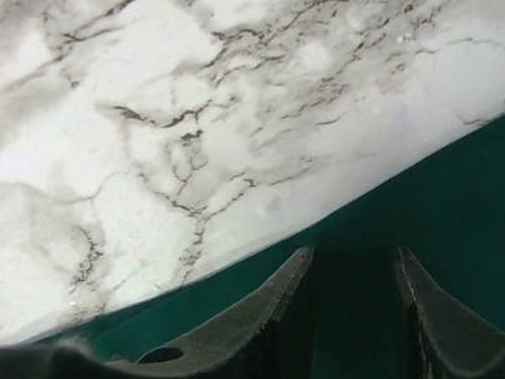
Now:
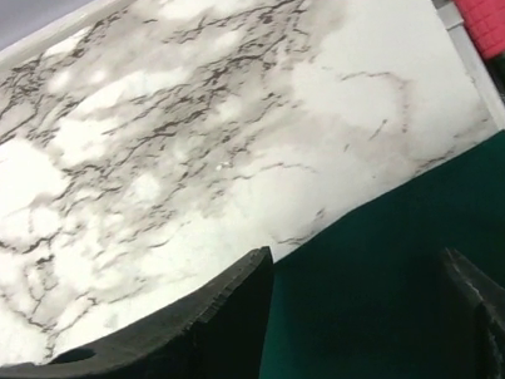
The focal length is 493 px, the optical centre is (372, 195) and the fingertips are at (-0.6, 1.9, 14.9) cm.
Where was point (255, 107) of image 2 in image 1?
out of view
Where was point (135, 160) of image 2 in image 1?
[302, 25]
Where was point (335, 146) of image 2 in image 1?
out of view
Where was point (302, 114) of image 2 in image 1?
out of view
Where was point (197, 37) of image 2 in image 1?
out of view
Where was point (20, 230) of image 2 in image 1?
[161, 100]
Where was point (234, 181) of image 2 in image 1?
[417, 55]
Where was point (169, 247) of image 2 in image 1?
[341, 125]
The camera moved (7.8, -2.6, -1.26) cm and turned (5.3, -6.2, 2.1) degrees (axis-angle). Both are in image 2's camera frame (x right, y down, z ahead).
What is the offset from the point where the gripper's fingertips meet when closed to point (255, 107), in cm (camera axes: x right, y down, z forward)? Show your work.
In image 1: out of view, so can't triangulate
Estimated depth ≈ 17.1 cm
Right of the camera = (x - centre x) · depth / focal length = (255 - 372) · 17.1 / 493 = -4.1 cm
Down from the camera = (y - centre y) · depth / focal length = (107 - 195) · 17.1 / 493 = -3.1 cm
Offset = (right, down, depth) - fingertips = (-4.1, -3.1, 17.1) - (-0.6, 1.9, 14.9) = (-3.5, -5.0, 2.2) cm
Would the fingertips close on that exact spot? no
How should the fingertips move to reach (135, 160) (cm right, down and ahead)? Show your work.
In image 1: (302, 25)
Lens distortion: small
With the camera's turn undone = (302, 25) rotated by (-5.3, 6.2, -2.1) degrees = (352, 78)
Shift in x = 352 - 135 = 217 px
Pixels from centre = 352 - 372 = -20 px
Depth = (focal length · move right - pixels from centre · move ahead) / shift = (493 · 7.8 - (-20) · (-1.26)) / 217 = (3845.4 - 25.2) / 217 = 3820.2 / 217 = 17.6 cm
Right of the camera = (x - centre x) · depth / focal length = (135 - 372) · 17.6 / 493 = -8.5 cm
Down from the camera = (y - centre y) · depth / focal length = (160 - 195) · 17.6 / 493 = -1.2 cm
Offset = (right, down, depth) - fingertips = (-8.5, -1.2, 17.6) - (-0.6, 1.9, 14.9) = (-7.9, -3.1, 2.7) cm
Would the fingertips close on that exact spot? no
